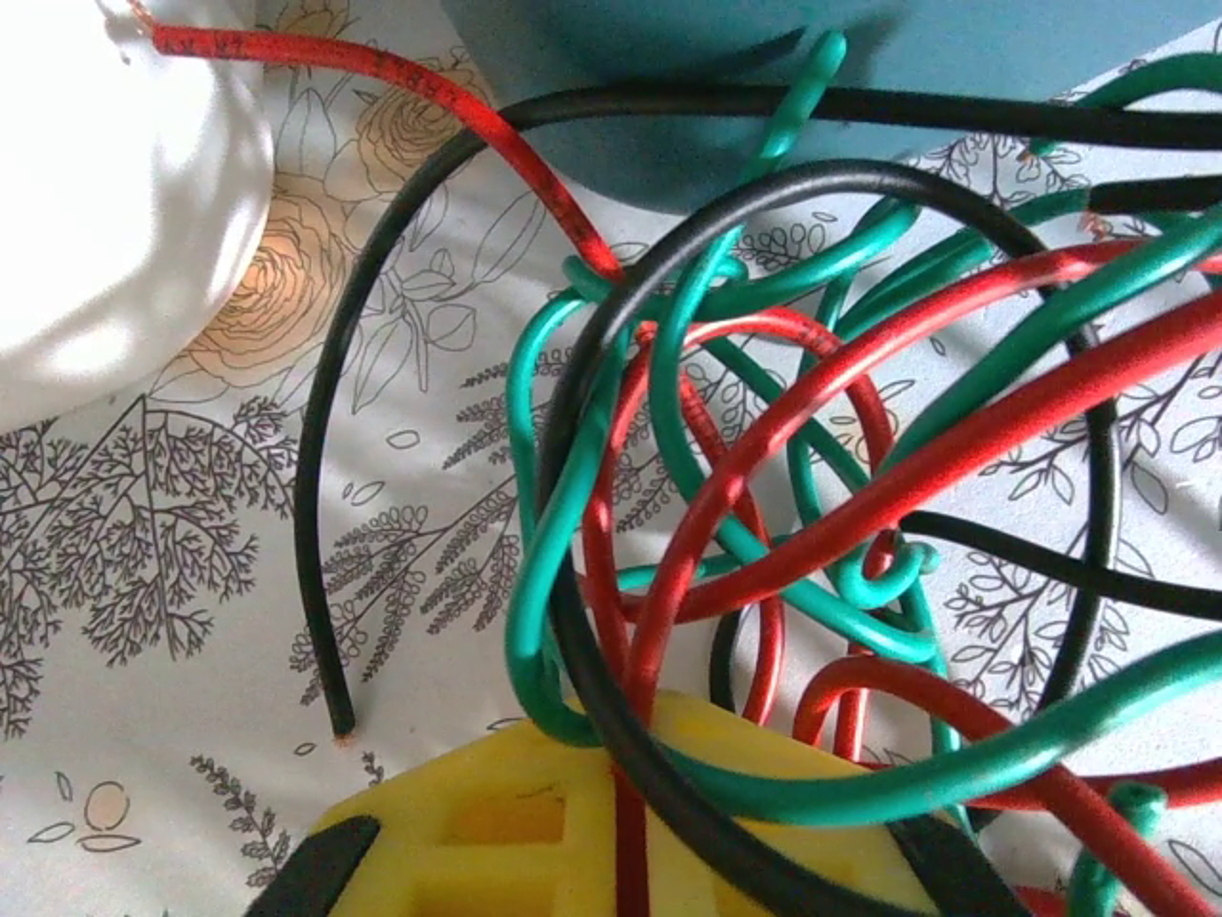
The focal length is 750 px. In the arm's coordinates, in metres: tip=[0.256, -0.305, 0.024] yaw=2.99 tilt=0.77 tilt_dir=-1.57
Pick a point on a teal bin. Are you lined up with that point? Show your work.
Teal bin: pixel (1033, 48)
Going straight down, the gripper lands at: (641, 728)
Error right in the image ~ 0.055 m
Error up in the image ~ 0.081 m
Image right, in the arm's axes = (cos(yaw), sin(yaw)) = (cos(2.99), sin(2.99)) = (-0.989, 0.151)
Image up, in the arm's axes = (-sin(yaw), cos(yaw)) = (-0.151, -0.989)
Move = error right * image right + error up * image up = 0.055 * (-0.989, 0.151) + 0.081 * (-0.151, -0.989) = (-0.067, -0.072) m
Goal = tip + move = (0.256, -0.305) + (-0.067, -0.072) = (0.189, -0.377) m
Distance to move = sqrt((-0.067)**2 + (-0.072)**2) = 0.098 m
Lined up (within 0.02 m)? 0.098 >= 0.02, so no
